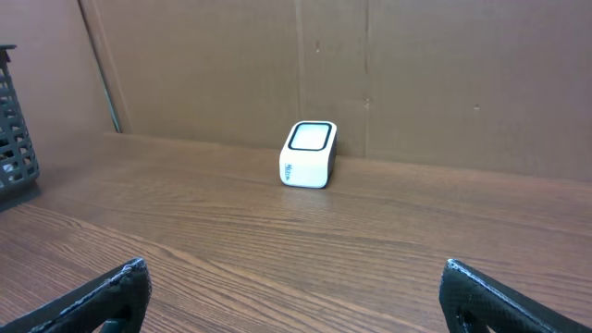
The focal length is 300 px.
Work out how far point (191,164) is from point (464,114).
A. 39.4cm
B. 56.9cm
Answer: B
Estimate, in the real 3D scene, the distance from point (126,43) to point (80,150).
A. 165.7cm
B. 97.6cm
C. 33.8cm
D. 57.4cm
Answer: C
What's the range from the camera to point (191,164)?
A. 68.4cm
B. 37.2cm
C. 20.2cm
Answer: A
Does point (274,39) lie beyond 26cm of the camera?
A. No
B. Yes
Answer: B
